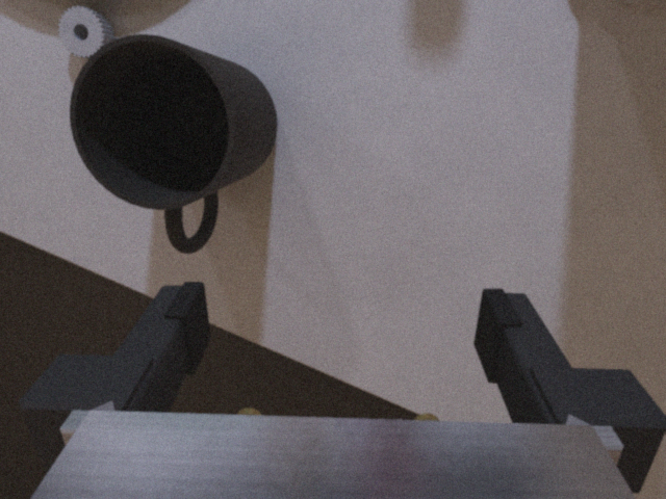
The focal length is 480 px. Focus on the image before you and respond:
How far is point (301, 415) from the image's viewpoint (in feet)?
4.320

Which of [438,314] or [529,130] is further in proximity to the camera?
[438,314]

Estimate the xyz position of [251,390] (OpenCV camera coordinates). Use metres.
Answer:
(-0.224, 0.387, 1.309)

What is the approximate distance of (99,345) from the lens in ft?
4.302

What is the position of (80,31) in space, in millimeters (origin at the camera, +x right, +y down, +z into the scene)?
(-174, -150, 329)

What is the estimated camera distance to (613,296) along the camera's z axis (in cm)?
35.5

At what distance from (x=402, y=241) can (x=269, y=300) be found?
0.115 metres

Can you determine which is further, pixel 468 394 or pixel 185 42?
pixel 468 394

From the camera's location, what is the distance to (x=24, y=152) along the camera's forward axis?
364 mm

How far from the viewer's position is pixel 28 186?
371 millimetres

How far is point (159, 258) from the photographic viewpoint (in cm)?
37.8

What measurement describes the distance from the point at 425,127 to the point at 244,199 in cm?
14.2

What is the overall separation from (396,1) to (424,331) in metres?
0.238

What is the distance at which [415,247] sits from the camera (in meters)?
0.358

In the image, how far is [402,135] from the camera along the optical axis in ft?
1.105

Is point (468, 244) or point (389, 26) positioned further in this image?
point (468, 244)

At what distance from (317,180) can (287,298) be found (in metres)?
0.097
